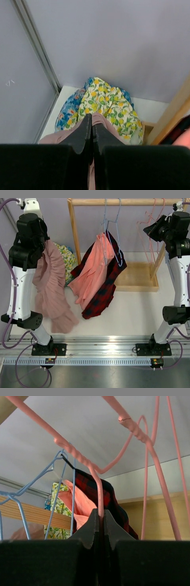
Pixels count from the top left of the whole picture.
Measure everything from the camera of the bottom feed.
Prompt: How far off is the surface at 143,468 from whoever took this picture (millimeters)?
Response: about 665 mm

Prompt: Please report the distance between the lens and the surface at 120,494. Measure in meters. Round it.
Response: about 0.70 m

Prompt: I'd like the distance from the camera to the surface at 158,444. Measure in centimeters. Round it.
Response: about 51 cm

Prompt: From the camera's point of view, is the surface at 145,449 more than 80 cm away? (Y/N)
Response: N

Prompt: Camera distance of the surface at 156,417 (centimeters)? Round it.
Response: about 41 cm

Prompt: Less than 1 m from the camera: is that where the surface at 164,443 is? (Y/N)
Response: Y

